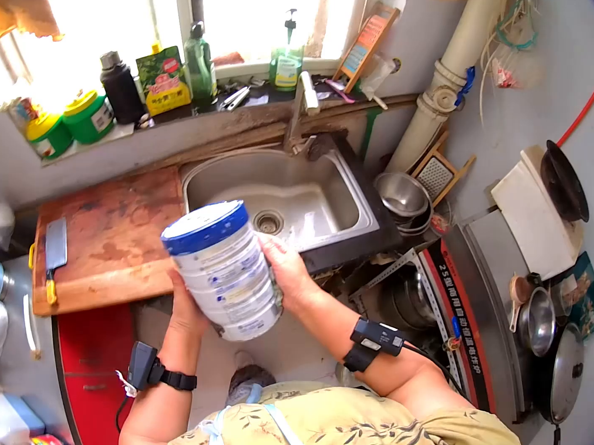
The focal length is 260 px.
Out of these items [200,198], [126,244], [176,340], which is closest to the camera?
[176,340]

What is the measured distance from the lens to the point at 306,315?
1.139 ft

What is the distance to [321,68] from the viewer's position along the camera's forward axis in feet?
2.63

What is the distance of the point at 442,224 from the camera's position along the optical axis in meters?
1.01

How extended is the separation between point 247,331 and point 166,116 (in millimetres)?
679

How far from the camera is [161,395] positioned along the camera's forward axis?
265 millimetres

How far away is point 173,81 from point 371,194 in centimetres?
70.0

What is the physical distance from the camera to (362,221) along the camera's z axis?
31.50 inches

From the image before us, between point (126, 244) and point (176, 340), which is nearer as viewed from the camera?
point (176, 340)

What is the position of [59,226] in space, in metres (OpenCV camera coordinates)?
(-0.706, 0.011, 0.532)

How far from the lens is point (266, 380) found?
1.00m

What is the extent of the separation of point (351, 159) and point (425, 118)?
1.183 ft

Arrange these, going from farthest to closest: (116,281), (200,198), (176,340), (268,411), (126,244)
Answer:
(200,198), (126,244), (116,281), (176,340), (268,411)

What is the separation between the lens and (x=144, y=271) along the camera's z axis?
572 millimetres

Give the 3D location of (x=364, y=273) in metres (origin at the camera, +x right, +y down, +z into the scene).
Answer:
(0.353, 0.265, 1.301)

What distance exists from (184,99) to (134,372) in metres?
0.69

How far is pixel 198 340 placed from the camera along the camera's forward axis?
1.171ft

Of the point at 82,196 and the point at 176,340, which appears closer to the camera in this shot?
the point at 176,340

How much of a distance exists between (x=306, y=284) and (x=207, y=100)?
60.7 centimetres

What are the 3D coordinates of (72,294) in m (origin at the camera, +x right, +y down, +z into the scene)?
(-0.592, 0.196, 0.477)

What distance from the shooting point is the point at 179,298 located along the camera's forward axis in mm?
344

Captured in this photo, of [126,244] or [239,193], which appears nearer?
[126,244]

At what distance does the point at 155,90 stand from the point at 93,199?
39.2 centimetres
